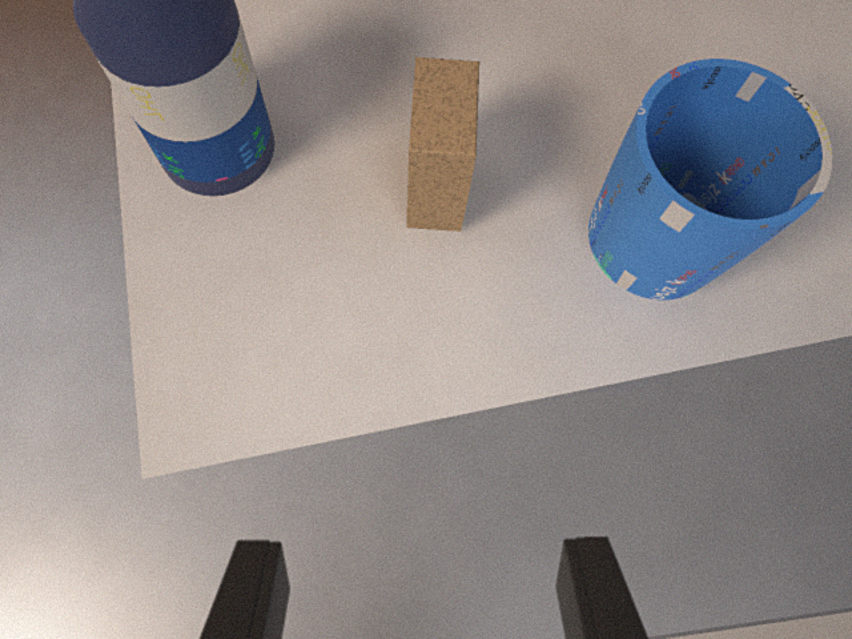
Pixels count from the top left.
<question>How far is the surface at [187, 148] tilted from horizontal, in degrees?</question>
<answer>roughly 90 deg</answer>
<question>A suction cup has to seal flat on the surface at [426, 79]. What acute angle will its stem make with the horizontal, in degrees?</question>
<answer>roughly 90 deg</answer>
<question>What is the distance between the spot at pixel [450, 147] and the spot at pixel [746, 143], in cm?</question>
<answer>roughly 15 cm</answer>
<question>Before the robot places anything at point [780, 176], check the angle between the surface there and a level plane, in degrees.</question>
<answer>roughly 88 deg</answer>
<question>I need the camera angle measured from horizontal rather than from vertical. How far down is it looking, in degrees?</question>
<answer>roughly 71 deg</answer>
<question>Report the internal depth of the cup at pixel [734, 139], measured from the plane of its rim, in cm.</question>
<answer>roughly 9 cm</answer>
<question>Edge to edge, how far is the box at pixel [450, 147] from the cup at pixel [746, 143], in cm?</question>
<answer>roughly 7 cm</answer>
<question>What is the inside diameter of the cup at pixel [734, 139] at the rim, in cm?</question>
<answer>roughly 7 cm</answer>
